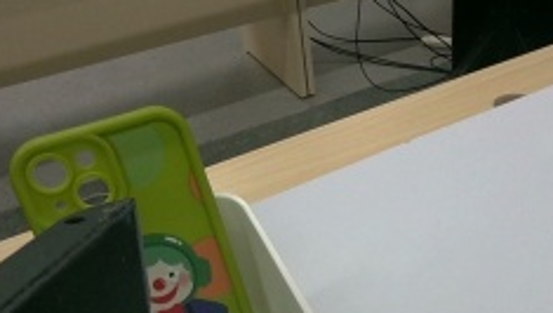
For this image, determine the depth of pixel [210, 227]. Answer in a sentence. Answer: The distance from the camera to pixel [210, 227] is 24.9 cm.
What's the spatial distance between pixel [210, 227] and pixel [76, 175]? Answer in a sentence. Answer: The vector from pixel [210, 227] to pixel [76, 175] has a length of 6.2 cm.
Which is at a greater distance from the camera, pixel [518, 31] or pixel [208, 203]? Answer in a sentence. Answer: Of pixel [518, 31] and pixel [208, 203], the more remote from the camera is pixel [518, 31].
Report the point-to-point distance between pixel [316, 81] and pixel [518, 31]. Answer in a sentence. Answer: The estimated distance from pixel [518, 31] to pixel [316, 81] is 80.6 cm.
